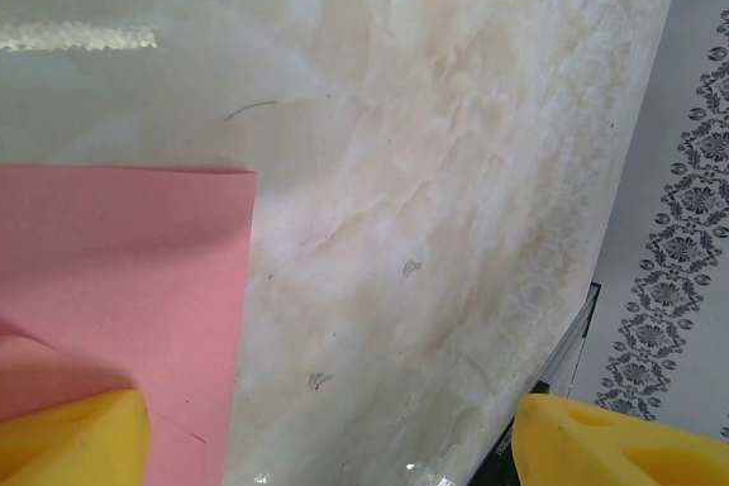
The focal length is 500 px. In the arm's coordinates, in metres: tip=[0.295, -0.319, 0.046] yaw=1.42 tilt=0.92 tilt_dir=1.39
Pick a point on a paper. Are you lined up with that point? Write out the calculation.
Paper: pixel (114, 267)
Spot straight below the gripper: (220, 349)
Gap right in the image ≈ -0.019 m
Gap up in the image ≈ 0.030 m
Image right, in the arm's axes = (cos(yaw), sin(yaw)) = (cos(1.42), sin(1.42)) = (0.150, 0.989)
Image up, in the arm's axes = (-sin(yaw), cos(yaw)) = (-0.989, 0.150)
Move = gap right × image right + gap up × image up = -0.019 × (0.150, 0.989) + 0.030 × (-0.989, 0.150) = (-0.033, -0.014) m
Goal = tip + move = (0.295, -0.319) + (-0.033, -0.014) = (0.262, -0.333) m
Length of the move = √((-0.033)² + (-0.014)²) = 0.036 m
Lined up (within 0.02 m)? 0.036 ≥ 0.02, so no
